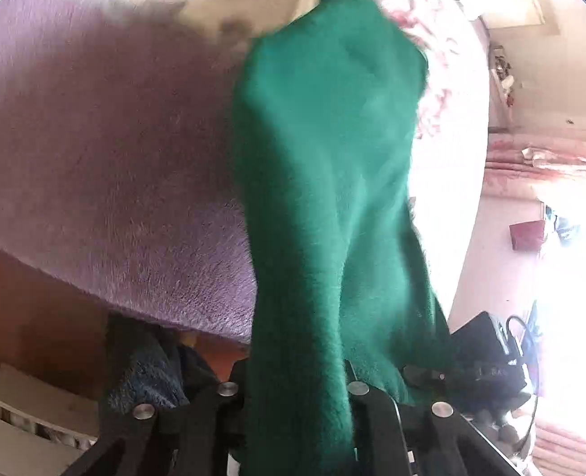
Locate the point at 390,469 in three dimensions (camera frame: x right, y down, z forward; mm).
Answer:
(22, 50, 41)

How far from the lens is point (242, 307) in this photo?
0.233 meters

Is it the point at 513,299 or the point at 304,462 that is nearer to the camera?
the point at 304,462

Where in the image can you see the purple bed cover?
(86,161)

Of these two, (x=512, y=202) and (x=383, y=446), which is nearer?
(x=383, y=446)

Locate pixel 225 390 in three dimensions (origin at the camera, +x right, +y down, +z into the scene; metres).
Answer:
(-0.022, 0.048, 0.076)

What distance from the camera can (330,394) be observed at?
2.64 inches

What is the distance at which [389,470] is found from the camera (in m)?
0.041

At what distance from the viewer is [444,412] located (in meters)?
0.058

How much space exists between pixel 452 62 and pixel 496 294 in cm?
125.9

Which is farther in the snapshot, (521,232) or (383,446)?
(521,232)

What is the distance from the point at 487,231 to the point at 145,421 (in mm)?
1887

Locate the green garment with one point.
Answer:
(328, 161)

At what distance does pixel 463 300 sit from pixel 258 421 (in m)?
1.687

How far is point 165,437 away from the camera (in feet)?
0.185

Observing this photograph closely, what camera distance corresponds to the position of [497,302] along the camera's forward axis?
1.203m

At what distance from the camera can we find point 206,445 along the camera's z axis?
0.051 m

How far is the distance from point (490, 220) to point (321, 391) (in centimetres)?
188.1

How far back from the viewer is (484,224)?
1.469 metres
